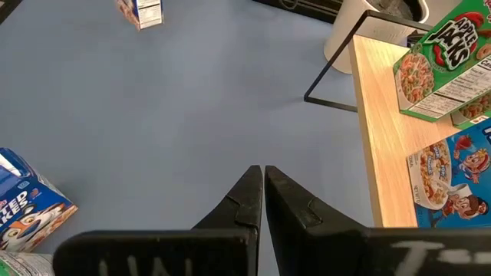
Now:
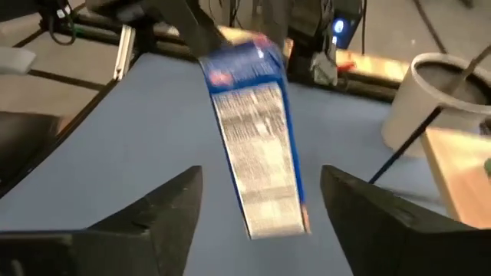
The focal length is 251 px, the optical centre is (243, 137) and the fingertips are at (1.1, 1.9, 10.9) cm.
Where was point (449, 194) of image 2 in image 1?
[361, 92]
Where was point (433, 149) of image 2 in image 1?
[355, 53]
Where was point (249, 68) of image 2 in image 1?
out of view
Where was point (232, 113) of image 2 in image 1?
out of view
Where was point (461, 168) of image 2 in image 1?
[375, 68]
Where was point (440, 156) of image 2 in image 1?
[360, 59]
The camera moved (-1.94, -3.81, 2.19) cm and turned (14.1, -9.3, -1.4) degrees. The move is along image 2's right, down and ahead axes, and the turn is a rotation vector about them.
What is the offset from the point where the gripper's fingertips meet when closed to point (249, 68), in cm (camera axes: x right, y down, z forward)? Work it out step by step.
Match in image 1: out of view, so can't triangulate
Estimated depth ≈ 12.8 cm
Right of the camera = (x - centre x) · depth / focal length = (249 - 243) · 12.8 / 251 = 0.3 cm
Down from the camera = (y - centre y) · depth / focal length = (68 - 137) · 12.8 / 251 = -3.5 cm
Offset = (right, down, depth) - fingertips = (0.3, -3.5, 12.8) - (1.1, 1.9, 10.9) = (-0.8, -5.4, 1.9) cm
Between the fingers? no
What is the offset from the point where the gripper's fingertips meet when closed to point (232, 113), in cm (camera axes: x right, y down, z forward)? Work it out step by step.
Match in image 1: out of view, so can't triangulate
Estimated depth ≈ 13.6 cm
Right of the camera = (x - centre x) · depth / focal length = (232 - 243) · 13.6 / 251 = -0.6 cm
Down from the camera = (y - centre y) · depth / focal length = (113 - 137) · 13.6 / 251 = -1.3 cm
Offset = (right, down, depth) - fingertips = (-0.6, -1.3, 13.6) - (1.1, 1.9, 10.9) = (-1.7, -3.2, 2.7) cm
Between the fingers? no
